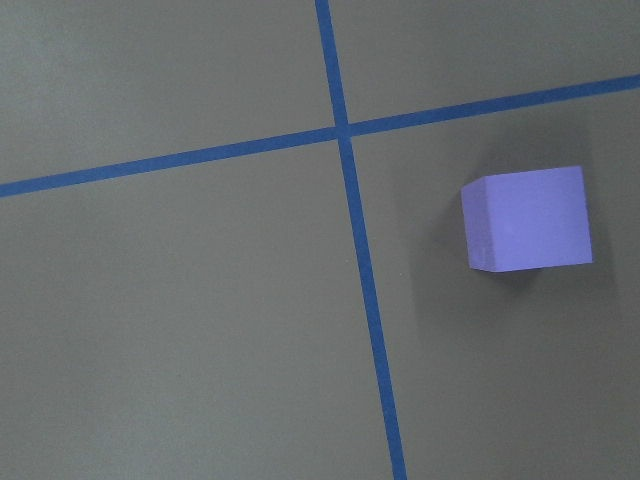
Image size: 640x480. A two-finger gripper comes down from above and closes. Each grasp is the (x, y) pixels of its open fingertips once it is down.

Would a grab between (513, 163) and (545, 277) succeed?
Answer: Yes

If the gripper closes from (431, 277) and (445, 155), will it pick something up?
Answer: No

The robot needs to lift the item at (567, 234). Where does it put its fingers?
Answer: [[510, 154], [519, 287]]

